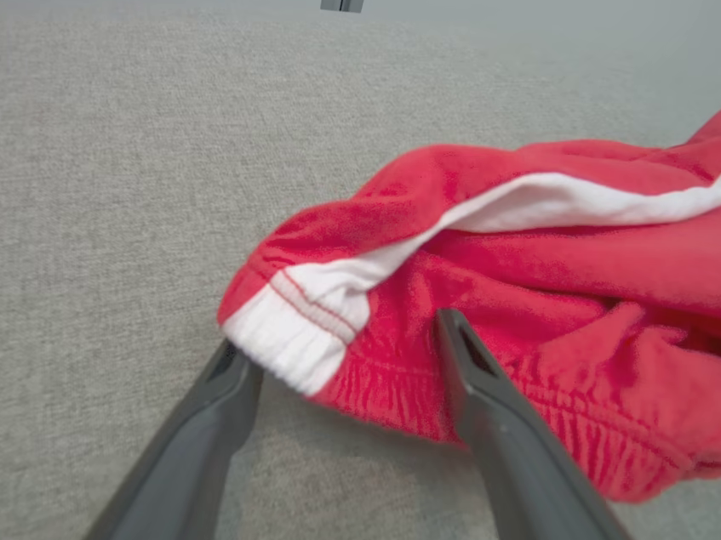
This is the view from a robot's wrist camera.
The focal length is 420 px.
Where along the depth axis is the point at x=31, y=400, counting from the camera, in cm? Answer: 9.8 centimeters.
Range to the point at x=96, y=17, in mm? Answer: 220 millimeters.
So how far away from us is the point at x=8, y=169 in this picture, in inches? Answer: 5.3 inches.
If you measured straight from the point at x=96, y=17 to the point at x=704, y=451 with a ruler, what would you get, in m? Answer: 0.311 meters.
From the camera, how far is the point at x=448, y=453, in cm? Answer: 11.6 centimeters.
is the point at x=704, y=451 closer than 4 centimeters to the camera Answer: No.
